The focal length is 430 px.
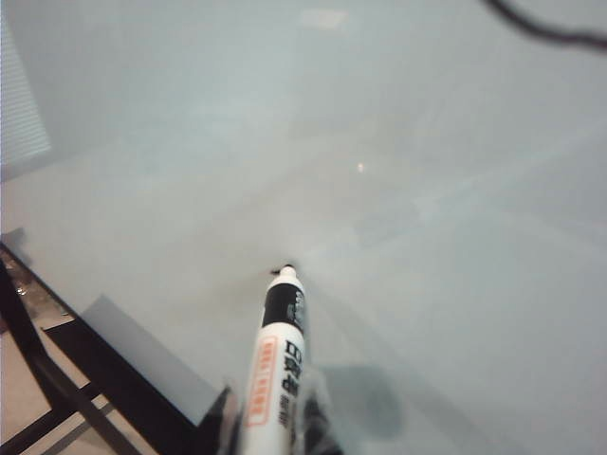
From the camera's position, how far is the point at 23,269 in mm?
552

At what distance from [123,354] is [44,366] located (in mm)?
731

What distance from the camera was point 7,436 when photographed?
3.362 feet

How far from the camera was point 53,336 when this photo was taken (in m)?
0.484

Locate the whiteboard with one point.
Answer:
(427, 190)

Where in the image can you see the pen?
(277, 364)

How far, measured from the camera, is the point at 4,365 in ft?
3.882

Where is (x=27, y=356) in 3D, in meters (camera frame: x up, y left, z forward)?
(-0.319, 0.687, 1.053)

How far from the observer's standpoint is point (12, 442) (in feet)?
3.214

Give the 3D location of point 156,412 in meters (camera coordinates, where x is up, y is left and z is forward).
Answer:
(-0.179, 0.147, 0.416)

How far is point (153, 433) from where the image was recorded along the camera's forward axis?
0.401 meters

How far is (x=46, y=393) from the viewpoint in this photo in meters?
1.062

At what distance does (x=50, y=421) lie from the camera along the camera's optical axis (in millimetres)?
1058
